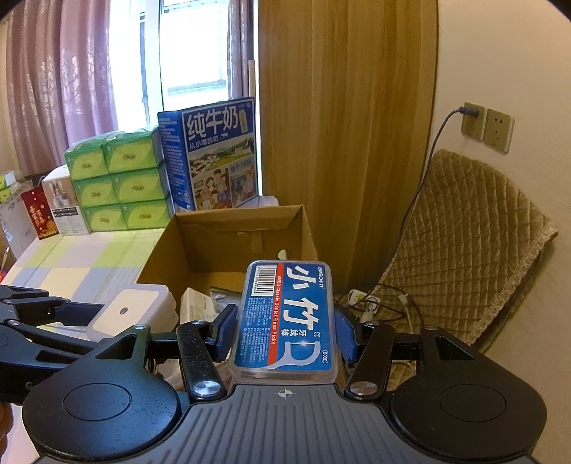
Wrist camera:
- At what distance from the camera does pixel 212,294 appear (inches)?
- Close to 14.9 inches.
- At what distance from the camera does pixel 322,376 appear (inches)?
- Close to 4.1 inches.
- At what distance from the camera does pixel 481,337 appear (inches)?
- Close to 18.9 inches.
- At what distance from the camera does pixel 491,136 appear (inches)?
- Close to 16.9 inches.
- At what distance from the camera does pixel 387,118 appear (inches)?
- Close to 25.1 inches.
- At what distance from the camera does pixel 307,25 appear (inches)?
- Close to 18.8 inches.
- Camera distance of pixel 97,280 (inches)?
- Looks like 18.0 inches.
